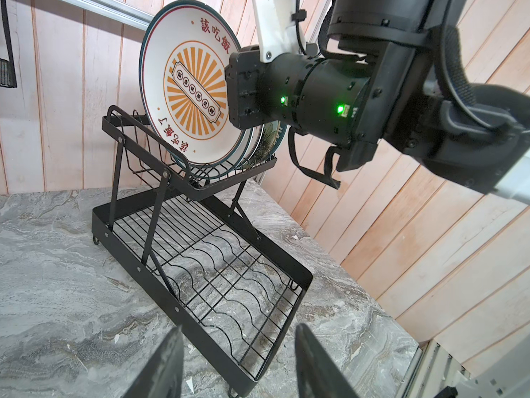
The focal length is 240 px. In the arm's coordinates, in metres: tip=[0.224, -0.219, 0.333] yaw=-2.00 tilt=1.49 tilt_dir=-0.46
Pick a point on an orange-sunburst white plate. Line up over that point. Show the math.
Orange-sunburst white plate: at (192, 85)
Where the gripper would land: below the picture
Error right in the picture ≈ -0.074 m
Error up in the picture ≈ 0.330 m
Picture right, in the arm's axes = (cos(yaw), sin(yaw)) = (cos(-2.00), sin(-2.00)) = (-0.416, -0.909)
Picture up, in the arm's axes = (-sin(yaw), cos(yaw)) = (0.909, -0.416)
Move = error right × picture right + error up × picture up = -0.074 × (-0.416, -0.909) + 0.330 × (0.909, -0.416) = (0.331, -0.070) m
Goal = tip + move = (0.224, -0.219) + (0.331, -0.070) = (0.555, -0.289) m
Distance to move = √(0.331² + (-0.070)²) = 0.338 m
Lined up before moving (within 0.02 m)? 0.338 ≥ 0.02, so no
